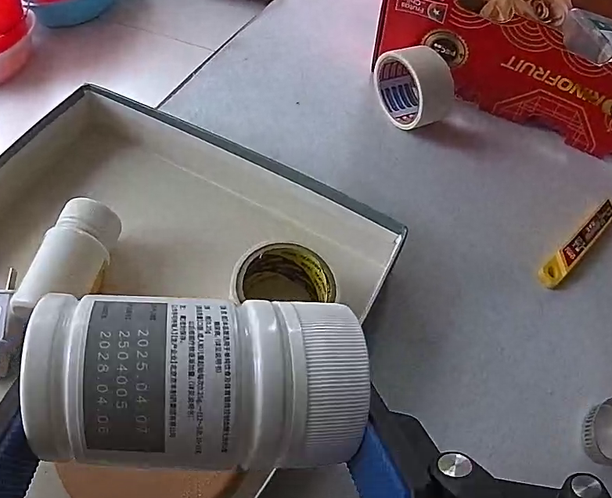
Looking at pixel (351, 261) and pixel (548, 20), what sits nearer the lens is pixel (351, 261).
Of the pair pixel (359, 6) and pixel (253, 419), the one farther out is pixel (359, 6).
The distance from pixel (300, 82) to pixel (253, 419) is twenty-nine centimetres.
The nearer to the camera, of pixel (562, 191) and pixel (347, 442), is pixel (347, 442).
